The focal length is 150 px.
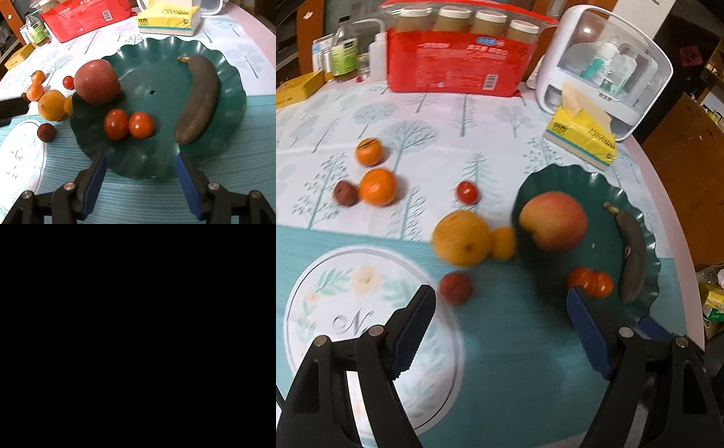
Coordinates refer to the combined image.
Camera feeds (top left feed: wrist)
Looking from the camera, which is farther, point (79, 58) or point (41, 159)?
point (79, 58)

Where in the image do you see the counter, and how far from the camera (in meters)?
[265,169], 0.118 meters

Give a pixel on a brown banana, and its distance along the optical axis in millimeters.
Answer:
[199, 99], 154 millimeters

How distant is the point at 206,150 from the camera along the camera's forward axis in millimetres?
133

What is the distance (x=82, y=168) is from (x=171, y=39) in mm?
253

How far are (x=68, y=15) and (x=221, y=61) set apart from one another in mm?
459

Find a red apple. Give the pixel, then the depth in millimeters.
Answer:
(97, 82), 177 millimeters

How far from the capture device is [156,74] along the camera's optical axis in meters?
0.235

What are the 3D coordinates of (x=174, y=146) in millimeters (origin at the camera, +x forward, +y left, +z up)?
(159, -39, -38)

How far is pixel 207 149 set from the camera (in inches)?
5.27

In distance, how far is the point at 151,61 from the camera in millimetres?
258

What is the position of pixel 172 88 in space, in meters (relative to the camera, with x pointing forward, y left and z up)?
(0.209, -0.048, 0.033)

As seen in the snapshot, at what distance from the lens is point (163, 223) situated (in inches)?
4.75

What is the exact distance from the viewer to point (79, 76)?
186mm

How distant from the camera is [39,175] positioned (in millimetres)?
188

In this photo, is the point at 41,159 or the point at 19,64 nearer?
the point at 41,159

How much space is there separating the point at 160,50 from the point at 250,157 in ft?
0.726

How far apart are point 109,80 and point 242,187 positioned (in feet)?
0.641

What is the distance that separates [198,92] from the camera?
160 millimetres

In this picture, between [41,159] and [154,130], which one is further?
[41,159]
